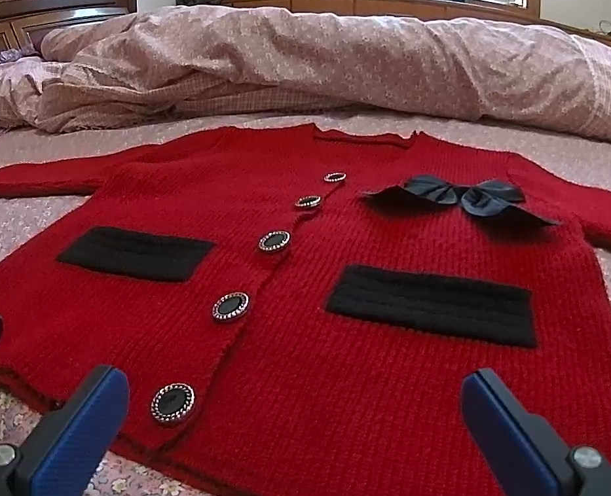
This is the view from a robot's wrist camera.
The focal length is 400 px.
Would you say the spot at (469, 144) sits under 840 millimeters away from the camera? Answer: Yes.
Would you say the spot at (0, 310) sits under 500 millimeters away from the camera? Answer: Yes.
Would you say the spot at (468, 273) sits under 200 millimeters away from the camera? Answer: No.
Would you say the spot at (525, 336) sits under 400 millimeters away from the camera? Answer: Yes.
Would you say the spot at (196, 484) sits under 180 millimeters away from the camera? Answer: Yes.
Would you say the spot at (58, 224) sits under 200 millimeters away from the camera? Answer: No.
